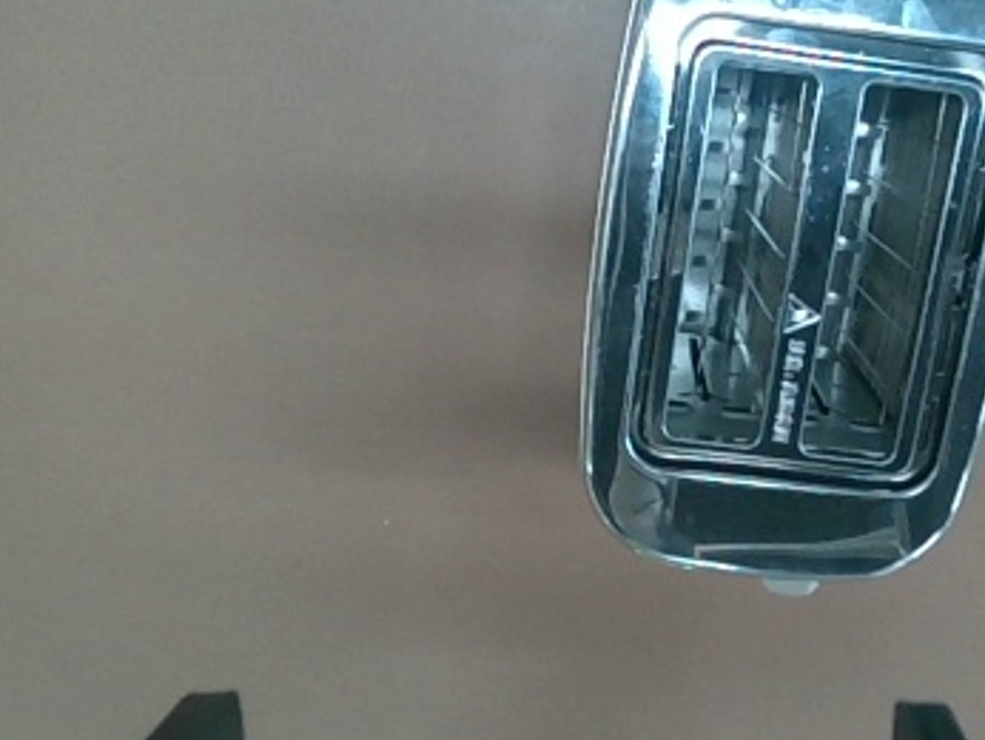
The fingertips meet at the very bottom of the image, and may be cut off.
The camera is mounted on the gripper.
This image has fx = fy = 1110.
Do you need to move left to be aligned with the toaster at 821,308?
no
Give the along-axis distance from the fingertip plane to the toaster at 821,308. I need it in meters. Just the number.
0.245
For the tool to point directly at the toaster at 821,308, does it move up or down in the camera picture?
up
